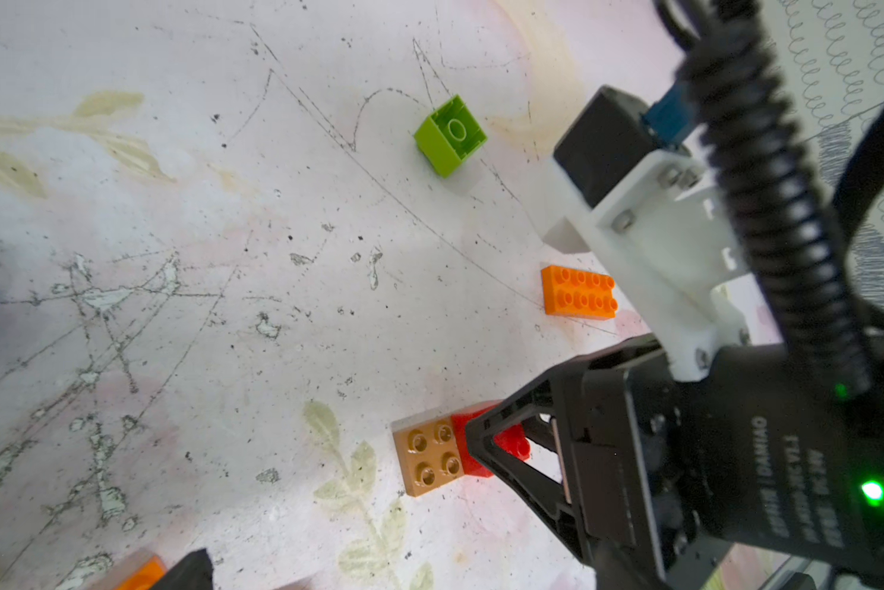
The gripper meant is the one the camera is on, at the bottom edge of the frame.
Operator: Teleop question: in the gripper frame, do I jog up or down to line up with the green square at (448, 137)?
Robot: Up
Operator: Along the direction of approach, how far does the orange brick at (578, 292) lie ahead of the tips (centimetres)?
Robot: 21.0 cm
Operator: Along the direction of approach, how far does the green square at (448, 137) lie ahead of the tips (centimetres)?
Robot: 20.8 cm
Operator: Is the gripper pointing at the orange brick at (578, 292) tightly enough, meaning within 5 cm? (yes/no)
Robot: No
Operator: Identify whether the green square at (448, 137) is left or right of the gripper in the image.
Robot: Right
